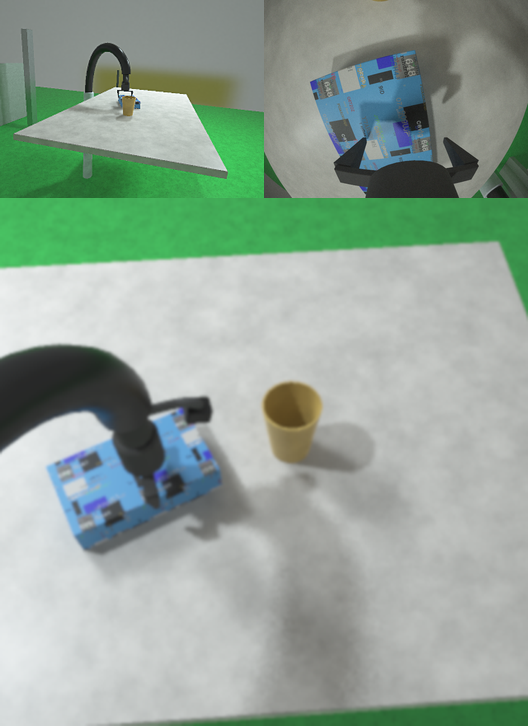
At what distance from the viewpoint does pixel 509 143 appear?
7.95 inches

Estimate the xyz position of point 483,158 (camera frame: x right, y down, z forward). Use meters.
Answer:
(0.211, 0.142, 0.210)

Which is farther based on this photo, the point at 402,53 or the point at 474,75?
the point at 474,75

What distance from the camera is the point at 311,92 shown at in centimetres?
17.7

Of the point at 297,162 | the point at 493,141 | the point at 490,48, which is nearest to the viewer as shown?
the point at 490,48

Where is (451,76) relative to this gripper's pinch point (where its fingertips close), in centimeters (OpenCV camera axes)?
(7.3, -8.2, 3.6)

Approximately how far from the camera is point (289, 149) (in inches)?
8.66

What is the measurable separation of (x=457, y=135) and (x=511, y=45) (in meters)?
0.219

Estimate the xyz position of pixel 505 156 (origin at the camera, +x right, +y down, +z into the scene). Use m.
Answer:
(1.957, 1.029, 1.307)

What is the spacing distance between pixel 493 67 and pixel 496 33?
0.067 metres

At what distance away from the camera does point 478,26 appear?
0.467 ft

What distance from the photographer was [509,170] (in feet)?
3.921

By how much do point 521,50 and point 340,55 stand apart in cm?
36.6

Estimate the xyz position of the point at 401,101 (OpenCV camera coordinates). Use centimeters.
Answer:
(0.5, 0.3, 12.3)

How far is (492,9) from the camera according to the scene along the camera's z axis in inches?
5.08

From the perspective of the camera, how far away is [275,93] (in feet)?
0.590

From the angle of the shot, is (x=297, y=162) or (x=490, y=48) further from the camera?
(x=297, y=162)

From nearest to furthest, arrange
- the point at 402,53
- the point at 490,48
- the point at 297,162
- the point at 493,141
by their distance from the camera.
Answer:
the point at 402,53, the point at 490,48, the point at 493,141, the point at 297,162

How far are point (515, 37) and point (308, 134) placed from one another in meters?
0.494

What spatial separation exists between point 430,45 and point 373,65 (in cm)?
9.5

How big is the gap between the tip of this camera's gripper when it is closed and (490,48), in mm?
210

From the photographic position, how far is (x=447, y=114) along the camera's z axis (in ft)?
0.597

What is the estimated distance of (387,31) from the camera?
0.501 ft

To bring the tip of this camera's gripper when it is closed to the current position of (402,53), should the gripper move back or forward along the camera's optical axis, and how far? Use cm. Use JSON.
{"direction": "back", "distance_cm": 2.0}

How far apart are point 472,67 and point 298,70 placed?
306 mm

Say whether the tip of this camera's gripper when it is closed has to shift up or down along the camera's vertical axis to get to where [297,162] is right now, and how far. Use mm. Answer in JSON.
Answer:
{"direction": "down", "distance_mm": 139}

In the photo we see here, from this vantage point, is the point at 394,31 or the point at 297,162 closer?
the point at 394,31
